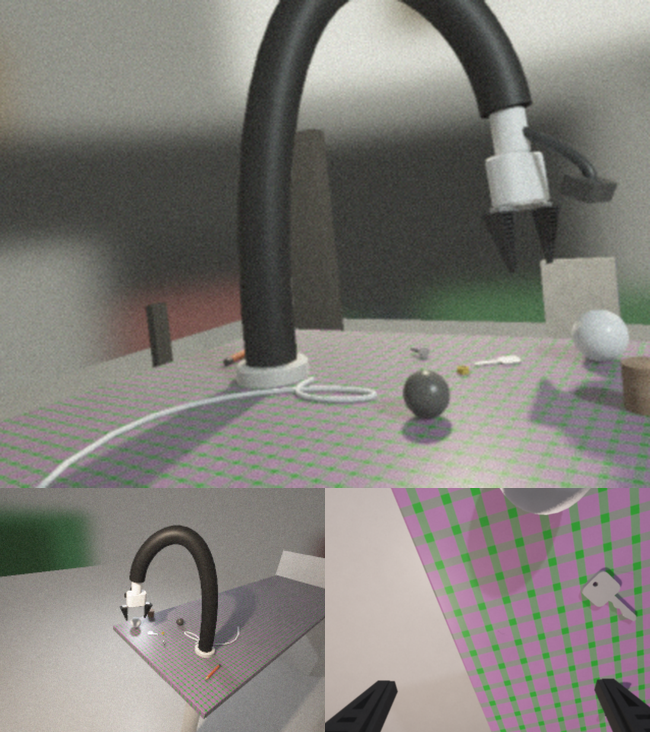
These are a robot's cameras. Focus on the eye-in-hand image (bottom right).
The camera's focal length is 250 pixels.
**Question:** At what distance from the camera does pixel 410,698 appear?
**Answer:** 58.3 inches.

**Question:** What distance separates the key at 606,592 from the camera?
**Answer:** 7.4 inches.

**Question:** Give the 3D distance separating pixel 433,518 and the key at 606,592.
**Answer:** 5.3 inches.

